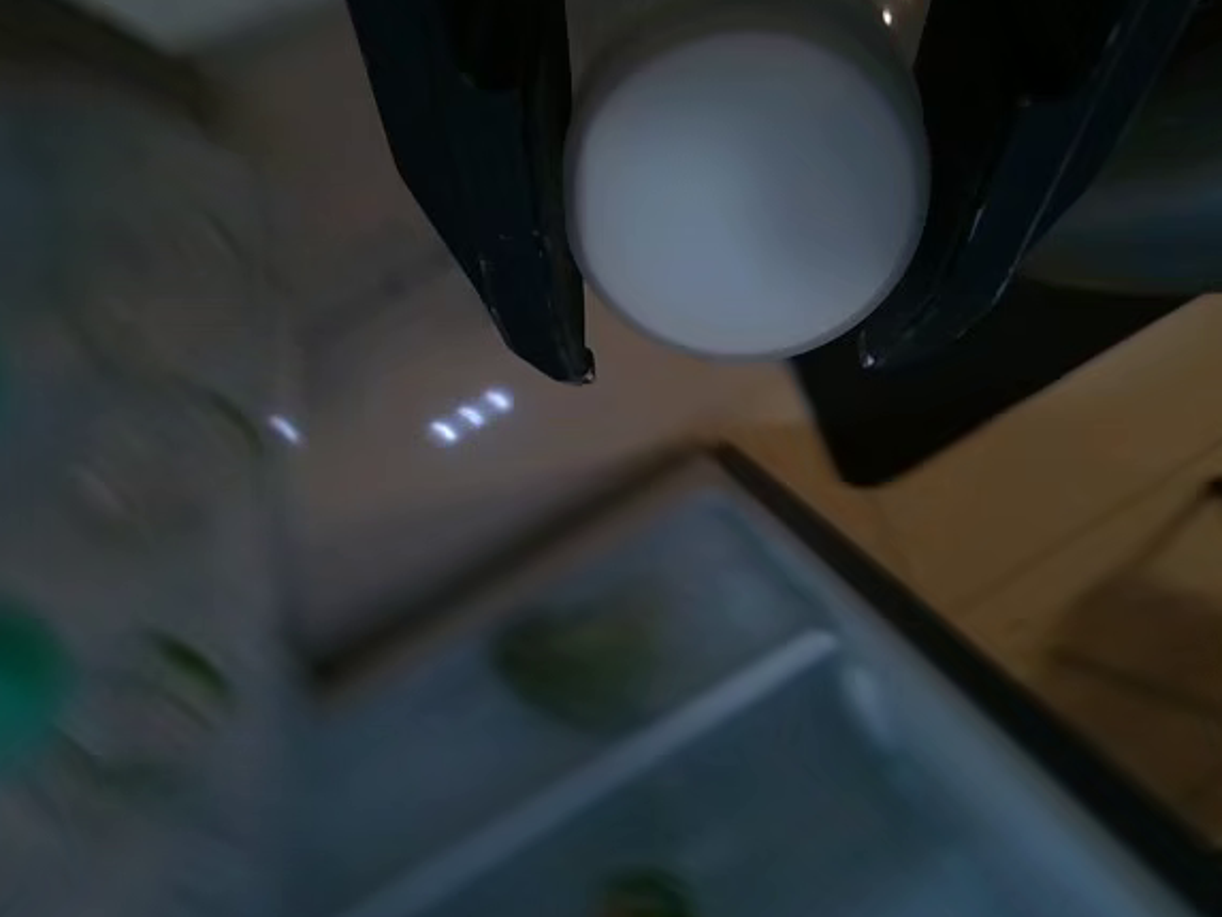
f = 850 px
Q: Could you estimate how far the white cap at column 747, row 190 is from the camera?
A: 7.6 cm
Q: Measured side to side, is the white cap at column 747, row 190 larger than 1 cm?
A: Yes
